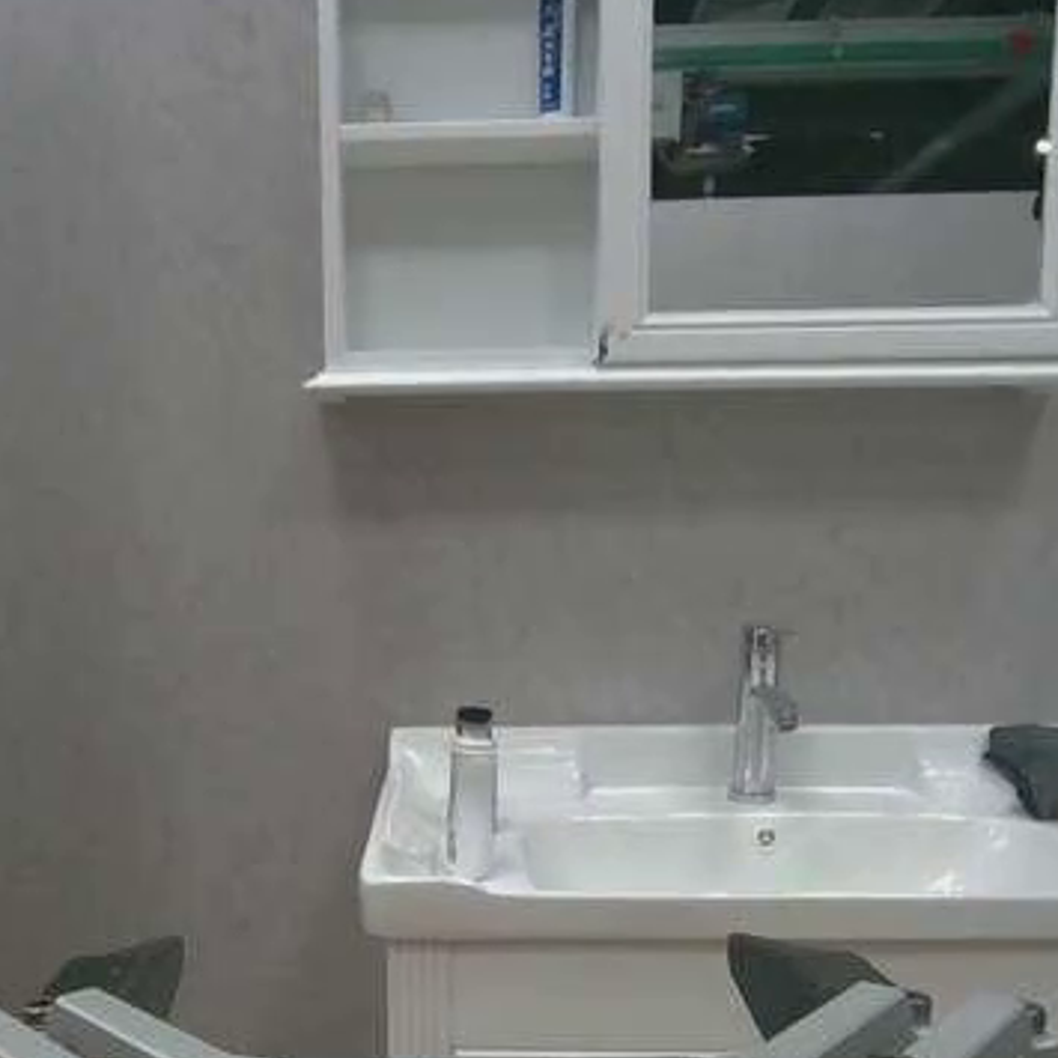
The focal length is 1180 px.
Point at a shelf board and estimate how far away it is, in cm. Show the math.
Location: (508, 138)
Opposite edges: (341, 145), (597, 140)
Apparent size = √((597 − 341)² + (145 − 140)²) = 256 px
Actual size ≈ 25.7 cm
Distance = focal length × actual size / apparent size = 1180 × 25.7 / 256 = 118.5 cm
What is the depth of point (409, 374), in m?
1.178
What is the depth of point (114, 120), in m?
1.267
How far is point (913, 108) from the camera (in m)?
1.143
